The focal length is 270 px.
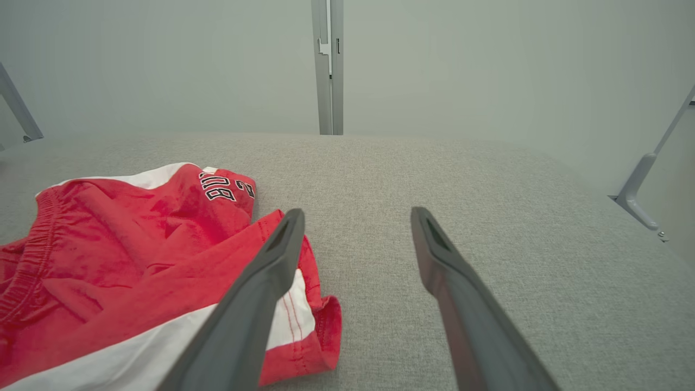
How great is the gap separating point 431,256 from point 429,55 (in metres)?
0.745

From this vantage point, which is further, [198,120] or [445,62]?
[198,120]

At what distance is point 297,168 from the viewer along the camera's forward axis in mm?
365

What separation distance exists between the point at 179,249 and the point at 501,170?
0.407 meters

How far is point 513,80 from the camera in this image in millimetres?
707

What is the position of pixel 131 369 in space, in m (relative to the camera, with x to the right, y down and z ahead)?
(-0.126, 0.103, 0.150)

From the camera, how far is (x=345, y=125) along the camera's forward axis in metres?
0.815

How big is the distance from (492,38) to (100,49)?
1067 mm

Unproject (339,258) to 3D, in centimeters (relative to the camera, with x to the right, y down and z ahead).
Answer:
(-0.6, 5.7, 23.9)

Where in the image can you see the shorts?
(136, 244)

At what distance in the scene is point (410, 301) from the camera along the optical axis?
0.209 m

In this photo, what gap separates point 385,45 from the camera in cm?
68.6

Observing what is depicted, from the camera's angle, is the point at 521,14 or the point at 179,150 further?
the point at 521,14

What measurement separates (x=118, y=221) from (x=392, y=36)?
2.283ft

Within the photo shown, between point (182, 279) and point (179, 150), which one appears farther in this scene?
point (179, 150)

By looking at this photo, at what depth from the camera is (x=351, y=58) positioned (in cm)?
71.1

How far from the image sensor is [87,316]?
7.27 inches

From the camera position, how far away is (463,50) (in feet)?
2.225
